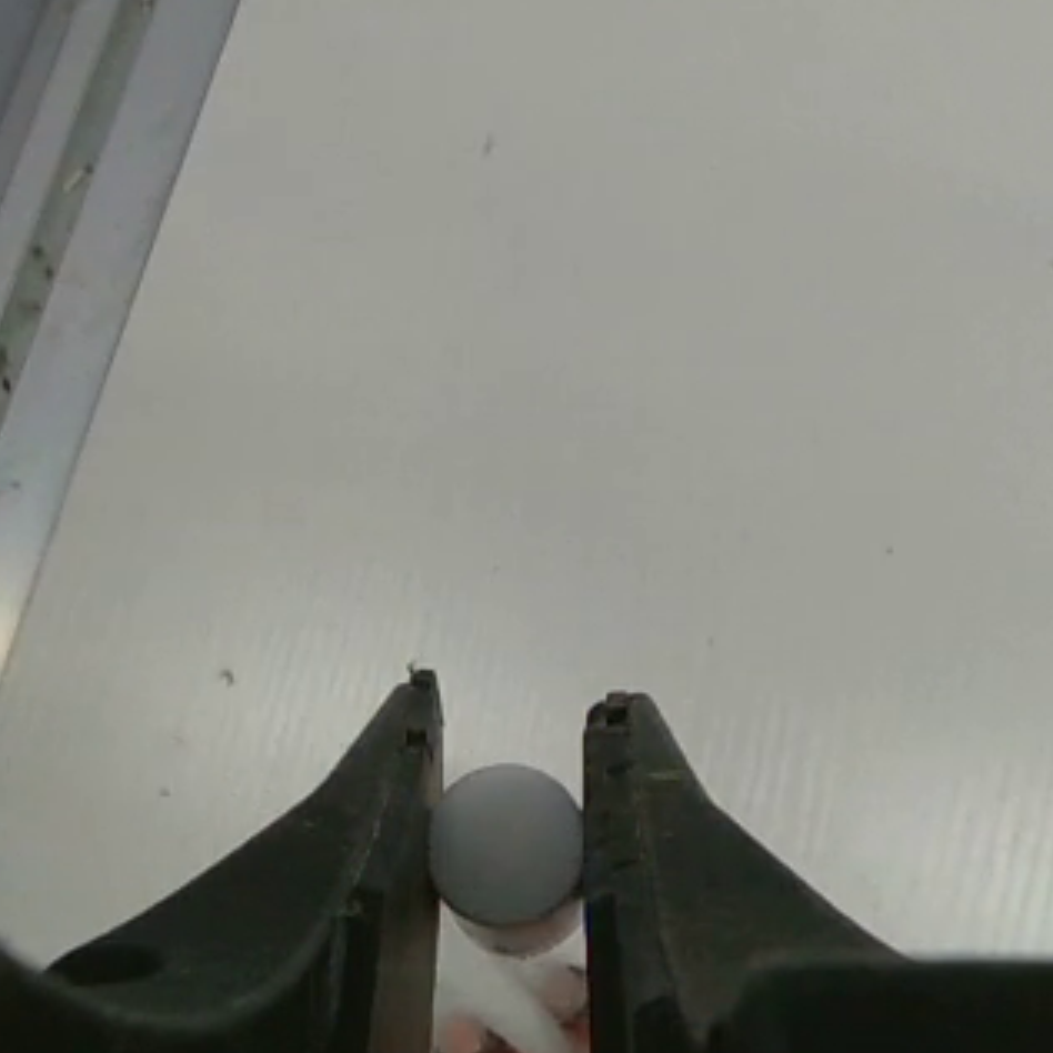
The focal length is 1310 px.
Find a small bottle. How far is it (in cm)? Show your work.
Pixel: (508, 818)
Edge pixels: (506, 764), (506, 954)
Size in pixels = 954 - 764 = 190 px
Physical size ~ 1.8 cm
Depth = focal length * physical size / size in pixels = 1310 * 1.8 / 190 = 12.4 cm
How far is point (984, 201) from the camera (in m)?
0.345
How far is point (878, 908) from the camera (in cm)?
30.4
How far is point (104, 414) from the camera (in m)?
0.305
